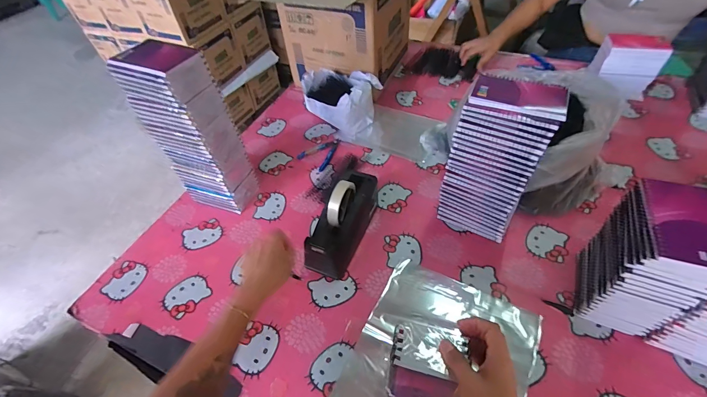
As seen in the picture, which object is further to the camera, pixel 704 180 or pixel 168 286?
pixel 704 180

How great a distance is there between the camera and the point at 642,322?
1.673 feet

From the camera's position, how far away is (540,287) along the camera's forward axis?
0.61m

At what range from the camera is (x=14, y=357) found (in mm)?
1516

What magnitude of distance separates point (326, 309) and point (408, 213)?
27.2 centimetres

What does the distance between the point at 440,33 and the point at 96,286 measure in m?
2.44

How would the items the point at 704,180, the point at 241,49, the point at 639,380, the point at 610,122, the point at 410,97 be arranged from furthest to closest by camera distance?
the point at 241,49, the point at 410,97, the point at 704,180, the point at 610,122, the point at 639,380

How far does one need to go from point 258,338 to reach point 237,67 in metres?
2.06

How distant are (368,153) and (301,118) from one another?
26.4cm

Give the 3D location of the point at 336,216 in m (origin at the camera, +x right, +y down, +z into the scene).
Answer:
(-0.032, 0.033, 0.630)

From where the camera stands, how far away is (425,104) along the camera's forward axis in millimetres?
1004

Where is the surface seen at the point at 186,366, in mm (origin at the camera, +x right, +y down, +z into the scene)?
(-195, 196, 396)

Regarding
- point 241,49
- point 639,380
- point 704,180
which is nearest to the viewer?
point 639,380

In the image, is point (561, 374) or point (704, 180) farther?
point (704, 180)

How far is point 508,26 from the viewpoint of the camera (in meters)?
1.08

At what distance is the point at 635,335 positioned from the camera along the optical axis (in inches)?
21.43

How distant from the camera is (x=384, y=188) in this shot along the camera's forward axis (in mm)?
798

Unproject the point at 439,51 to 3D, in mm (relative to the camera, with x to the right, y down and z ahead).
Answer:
(299, -515, 1184)

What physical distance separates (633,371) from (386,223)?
0.47 metres

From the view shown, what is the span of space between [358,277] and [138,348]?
0.41 metres

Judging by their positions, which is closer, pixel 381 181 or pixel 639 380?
pixel 639 380

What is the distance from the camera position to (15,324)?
176.6 centimetres

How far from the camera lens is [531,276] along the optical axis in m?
0.63
